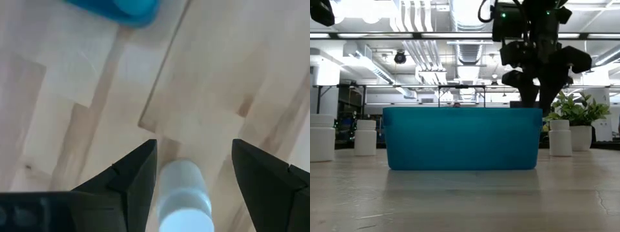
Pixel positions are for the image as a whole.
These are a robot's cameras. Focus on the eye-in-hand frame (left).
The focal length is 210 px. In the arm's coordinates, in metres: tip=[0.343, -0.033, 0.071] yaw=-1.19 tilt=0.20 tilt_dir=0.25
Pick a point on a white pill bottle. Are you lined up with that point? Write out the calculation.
White pill bottle: pixel (182, 193)
Spot straight below the gripper: (189, 120)
Error right in the picture ≈ -0.009 m
Error up in the picture ≈ -0.041 m
Picture right, in the arm's axes = (cos(yaw), sin(yaw)) = (cos(-1.19), sin(-1.19)) = (0.372, -0.928)
Picture up, in the arm's axes = (-sin(yaw), cos(yaw)) = (0.928, 0.372)
Move = error right × picture right + error up × picture up = -0.009 × (0.372, -0.928) + (-0.041) × (0.928, 0.372) = (-0.041, -0.007) m
Goal = tip + move = (0.343, -0.033) + (-0.041, -0.007) = (0.302, -0.040) m
Distance to move = √((-0.041)² + (-0.007)²) = 0.042 m
Lined up (within 0.02 m)? 0.042 ≥ 0.02, so no
